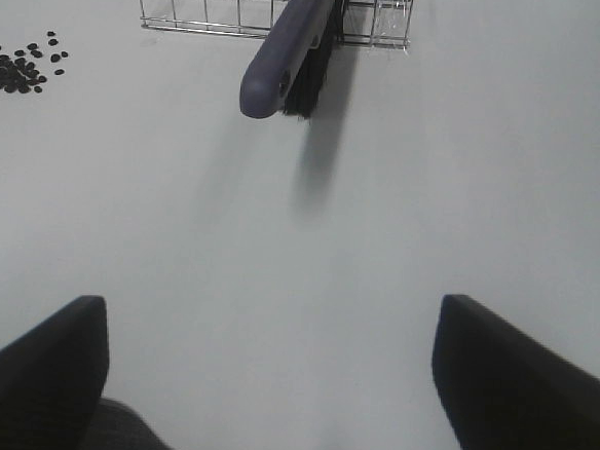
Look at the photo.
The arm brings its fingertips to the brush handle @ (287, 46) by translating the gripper 2cm to the right, 4cm up and 26cm forward.
